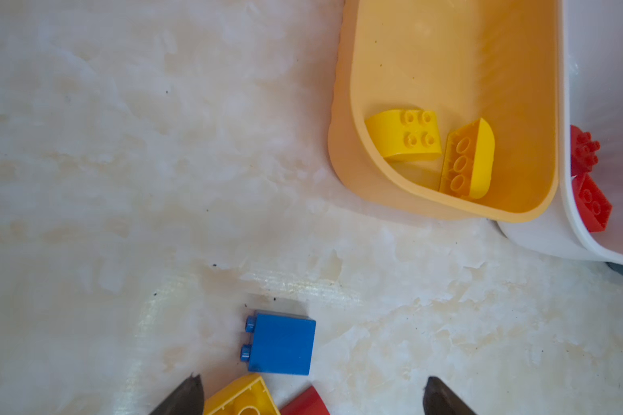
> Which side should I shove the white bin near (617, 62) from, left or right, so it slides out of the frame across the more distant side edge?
right
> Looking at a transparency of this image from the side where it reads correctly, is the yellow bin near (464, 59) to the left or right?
right
